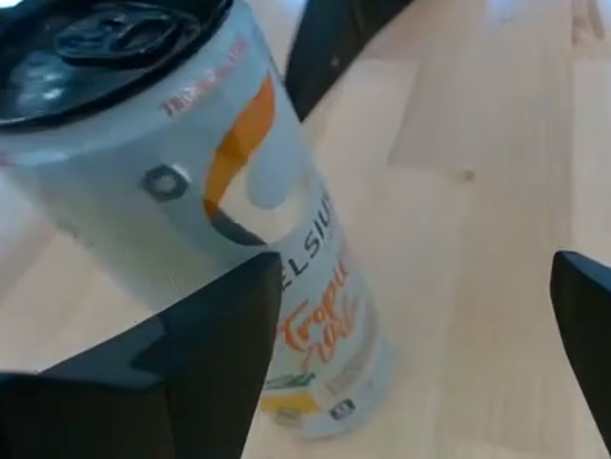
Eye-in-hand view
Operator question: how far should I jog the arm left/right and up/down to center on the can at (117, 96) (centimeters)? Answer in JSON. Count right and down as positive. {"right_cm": -5.0, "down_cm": -4.1}
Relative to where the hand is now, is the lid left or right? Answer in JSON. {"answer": "left"}
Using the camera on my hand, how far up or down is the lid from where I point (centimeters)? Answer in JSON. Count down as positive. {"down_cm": -4.8}
